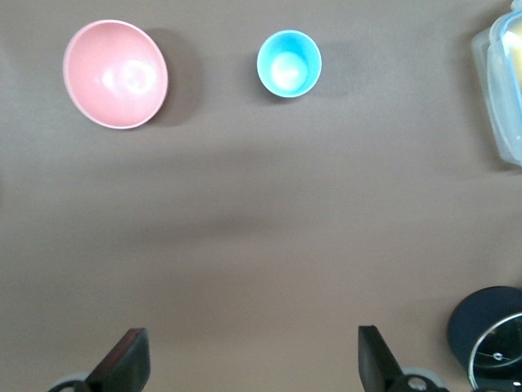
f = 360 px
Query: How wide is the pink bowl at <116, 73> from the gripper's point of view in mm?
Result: 128 mm
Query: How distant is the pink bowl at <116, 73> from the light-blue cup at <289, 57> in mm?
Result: 249 mm
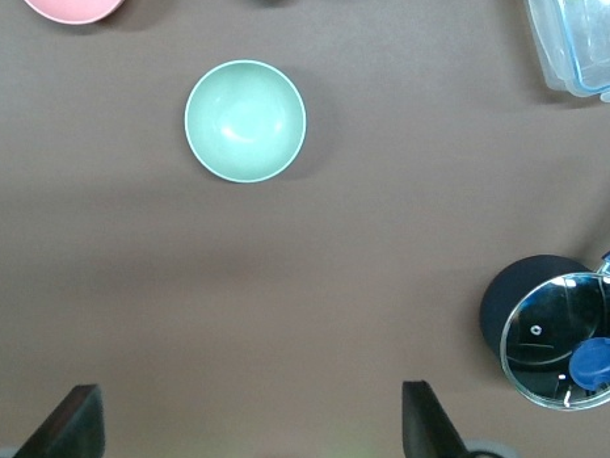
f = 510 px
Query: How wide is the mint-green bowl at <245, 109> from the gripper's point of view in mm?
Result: 137 mm
